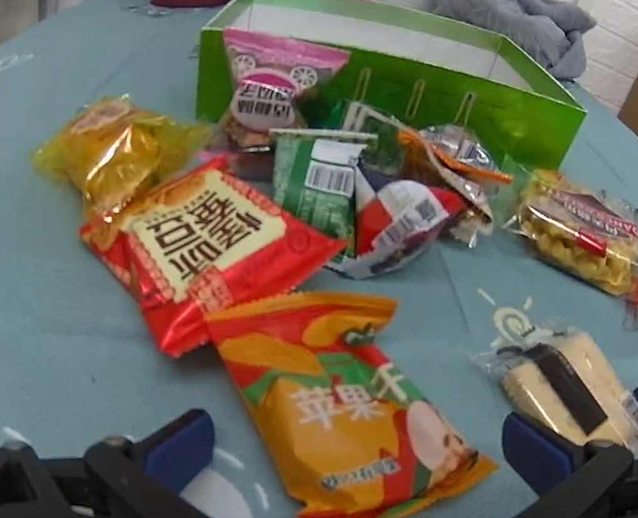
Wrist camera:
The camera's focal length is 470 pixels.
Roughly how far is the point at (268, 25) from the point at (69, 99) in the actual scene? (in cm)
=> 22 cm
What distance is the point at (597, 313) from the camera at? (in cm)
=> 23 cm
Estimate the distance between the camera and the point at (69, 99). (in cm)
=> 33 cm
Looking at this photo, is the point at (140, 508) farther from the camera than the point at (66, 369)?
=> nope
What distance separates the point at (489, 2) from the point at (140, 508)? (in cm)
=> 69 cm
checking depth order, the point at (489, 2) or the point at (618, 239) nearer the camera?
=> the point at (618, 239)
